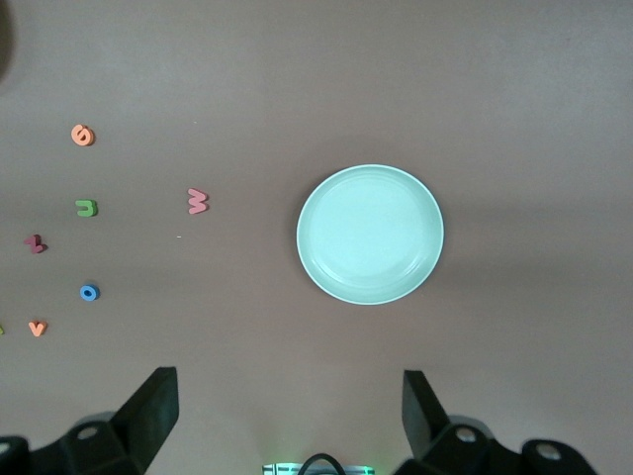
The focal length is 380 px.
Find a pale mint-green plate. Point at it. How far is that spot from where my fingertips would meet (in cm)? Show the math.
Where the fingertips would meet: at (293, 378), depth ≈ 16.4 cm
Pale mint-green plate: at (370, 228), depth ≈ 53.4 cm
Ahead = object depth - fingertip depth = 53.4 - 16.4 = 37.0 cm
Right of the fingertips ≈ 8.2 cm
Down from the fingertips ≈ -7.5 cm
Straight-line distance = √(ahead² + right² + down²) = √(37.0² + 8.2² + (-7.5)²) = 38.6 cm
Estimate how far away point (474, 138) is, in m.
0.500
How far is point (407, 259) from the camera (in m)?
0.543
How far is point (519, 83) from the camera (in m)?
0.479
